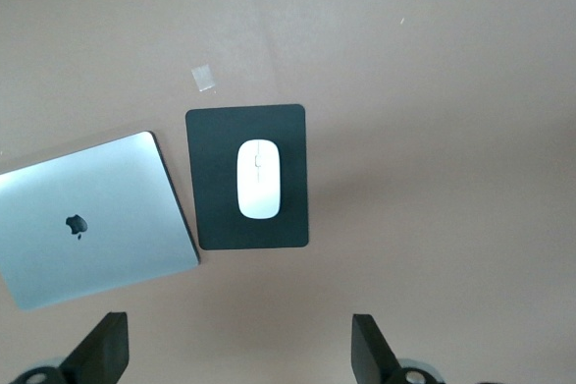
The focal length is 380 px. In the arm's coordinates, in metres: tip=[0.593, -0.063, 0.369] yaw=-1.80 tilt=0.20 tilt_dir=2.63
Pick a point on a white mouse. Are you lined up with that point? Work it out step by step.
White mouse: pixel (258, 154)
Going straight down, the gripper lands at: (271, 152)
Error right in the image ≈ -0.017 m
Error up in the image ≈ -0.001 m
Image right, in the arm's axes = (cos(yaw), sin(yaw)) = (cos(-1.80), sin(-1.80)) = (-0.227, -0.974)
Image up, in the arm's axes = (-sin(yaw), cos(yaw)) = (0.974, -0.227)
Move = error right × image right + error up × image up = -0.017 × (-0.227, -0.974) + (-0.001) × (0.974, -0.227) = (0.003, 0.017) m
New position = tip + move = (0.593, -0.063) + (0.003, 0.017) = (0.596, -0.046) m
Distance to move = √(0.003² + 0.017²) = 0.017 m
Lined up (within 0.02 m)? 0.017 < 0.02, so yes
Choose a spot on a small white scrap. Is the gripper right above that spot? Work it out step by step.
Small white scrap: pixel (201, 74)
Going straight down, the gripper lands at: (271, 152)
Error right in the image ≈ -0.092 m
Error up in the image ≈ 0.102 m
Image right, in the arm's axes = (cos(yaw), sin(yaw)) = (cos(-1.80), sin(-1.80)) = (-0.227, -0.974)
Image up, in the arm's axes = (-sin(yaw), cos(yaw)) = (0.974, -0.227)
Move = error right × image right + error up × image up = -0.092 × (-0.227, -0.974) + 0.102 × (0.974, -0.227) = (0.120, 0.066) m
New position = tip + move = (0.593, -0.063) + (0.120, 0.066) = (0.713, 0.003) m
Distance to move = √(0.120² + 0.066²) = 0.137 m
Lined up (within 0.02 m)? 0.137 ≥ 0.02, so no
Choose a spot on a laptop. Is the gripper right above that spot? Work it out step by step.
Laptop: pixel (88, 221)
Going straight down, the gripper lands at: (271, 152)
Error right in the image ≈ -0.262 m
Error up in the image ≈ -0.096 m
Image right, in the arm's axes = (cos(yaw), sin(yaw)) = (cos(-1.80), sin(-1.80)) = (-0.227, -0.974)
Image up, in the arm's axes = (-sin(yaw), cos(yaw)) = (0.974, -0.227)
Move = error right × image right + error up × image up = -0.262 × (-0.227, -0.974) + (-0.096) × (0.974, -0.227) = (-0.034, 0.277) m
New position = tip + move = (0.593, -0.063) + (-0.034, 0.277) = (0.559, 0.214) m
Distance to move = √((-0.034)² + 0.277²) = 0.279 m
Lined up (within 0.02 m)? 0.279 ≥ 0.02, so no
